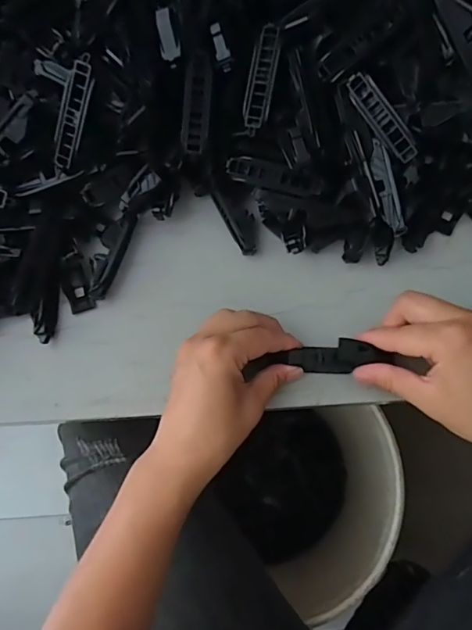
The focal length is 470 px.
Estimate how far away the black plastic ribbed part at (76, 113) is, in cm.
33.9
